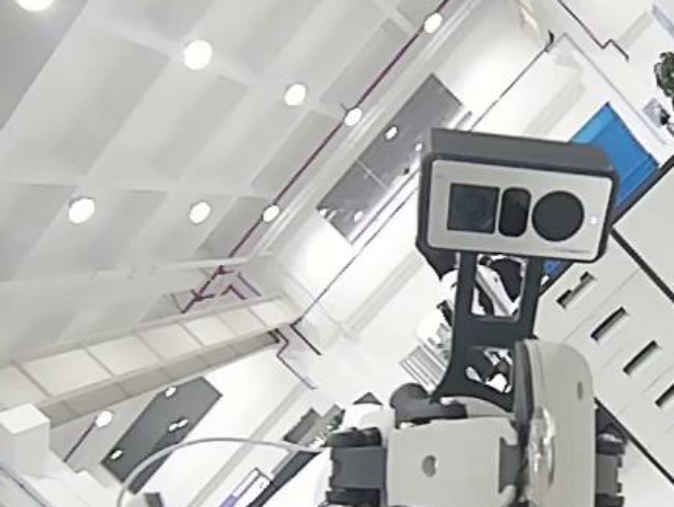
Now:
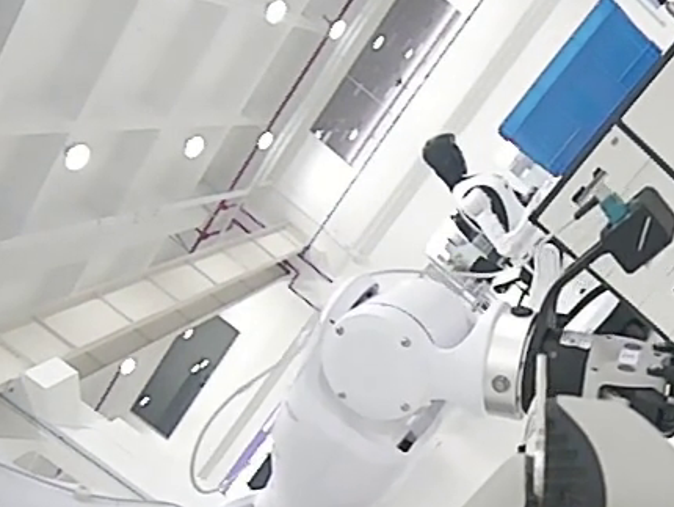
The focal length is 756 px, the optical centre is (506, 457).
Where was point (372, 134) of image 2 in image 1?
[376, 217]
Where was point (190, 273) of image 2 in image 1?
[179, 333]
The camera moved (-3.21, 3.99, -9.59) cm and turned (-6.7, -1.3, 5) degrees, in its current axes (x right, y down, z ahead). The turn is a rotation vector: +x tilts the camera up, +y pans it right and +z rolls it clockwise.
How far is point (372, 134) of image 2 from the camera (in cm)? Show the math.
Match in image 1: (376, 217)
Lens distortion: small
With the camera's turn undone = (376, 217) rotated by (6.7, 1.3, -5) degrees = (363, 129)
Shift in x = 363 − 372 = -9 px, too small to triangulate
Depth ≈ 578.2 cm
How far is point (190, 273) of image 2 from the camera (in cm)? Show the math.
Match in image 1: (179, 333)
Lens distortion: too large to triangulate
Depth ≈ 576.2 cm
